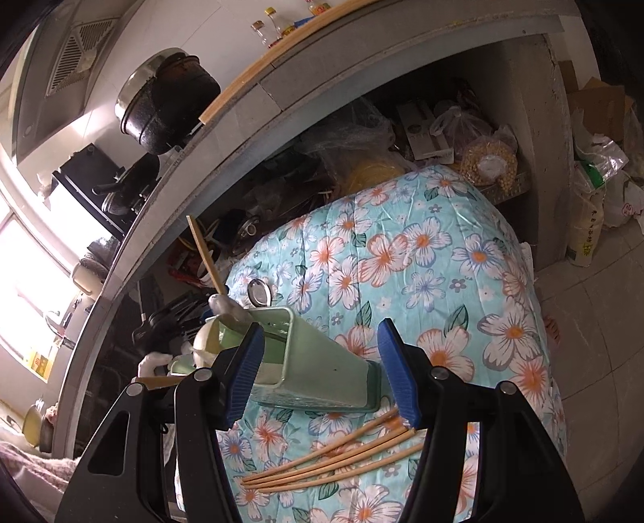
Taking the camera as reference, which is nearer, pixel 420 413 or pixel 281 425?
pixel 420 413

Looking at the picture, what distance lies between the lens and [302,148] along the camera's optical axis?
0.489 m

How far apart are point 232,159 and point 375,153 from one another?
31.5 centimetres

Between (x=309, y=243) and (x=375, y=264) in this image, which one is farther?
(x=309, y=243)

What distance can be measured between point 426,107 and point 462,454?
762 millimetres

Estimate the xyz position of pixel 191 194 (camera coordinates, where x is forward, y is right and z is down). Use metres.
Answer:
(0.408, -0.240, -0.133)

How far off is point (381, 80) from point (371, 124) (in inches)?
5.51

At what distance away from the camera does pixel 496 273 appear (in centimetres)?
20.8

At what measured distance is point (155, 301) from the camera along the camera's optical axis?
0.314 meters

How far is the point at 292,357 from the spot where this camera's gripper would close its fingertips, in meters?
0.034

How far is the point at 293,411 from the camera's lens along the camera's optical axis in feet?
0.872

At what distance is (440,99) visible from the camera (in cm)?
56.4

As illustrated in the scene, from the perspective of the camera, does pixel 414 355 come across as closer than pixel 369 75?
Yes

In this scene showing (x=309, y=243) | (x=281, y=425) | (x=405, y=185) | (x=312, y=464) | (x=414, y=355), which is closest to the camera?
(x=414, y=355)

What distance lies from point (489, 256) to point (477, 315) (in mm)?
72

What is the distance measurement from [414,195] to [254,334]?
1.011 ft

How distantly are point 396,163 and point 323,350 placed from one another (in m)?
0.504

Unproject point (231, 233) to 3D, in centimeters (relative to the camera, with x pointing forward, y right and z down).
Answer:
(105.8, -39.5, -14.6)

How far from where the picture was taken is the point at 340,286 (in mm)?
328

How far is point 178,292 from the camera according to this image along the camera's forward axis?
99.0cm

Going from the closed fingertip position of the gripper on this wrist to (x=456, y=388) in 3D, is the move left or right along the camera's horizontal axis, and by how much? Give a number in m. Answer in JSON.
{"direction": "right", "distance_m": 0.045}

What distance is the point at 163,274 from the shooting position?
94.7 centimetres

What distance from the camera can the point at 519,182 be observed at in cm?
38.7

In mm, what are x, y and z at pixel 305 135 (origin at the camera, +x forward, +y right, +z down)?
(485, -30, -282)

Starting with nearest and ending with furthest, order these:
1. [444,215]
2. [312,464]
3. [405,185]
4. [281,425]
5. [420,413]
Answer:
[420,413] → [312,464] → [281,425] → [444,215] → [405,185]

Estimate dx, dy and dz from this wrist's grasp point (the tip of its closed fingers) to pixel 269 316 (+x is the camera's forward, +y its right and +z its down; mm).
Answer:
(58, -40, 3)

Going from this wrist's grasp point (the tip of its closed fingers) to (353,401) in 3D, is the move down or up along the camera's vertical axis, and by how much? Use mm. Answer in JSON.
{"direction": "down", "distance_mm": 86}
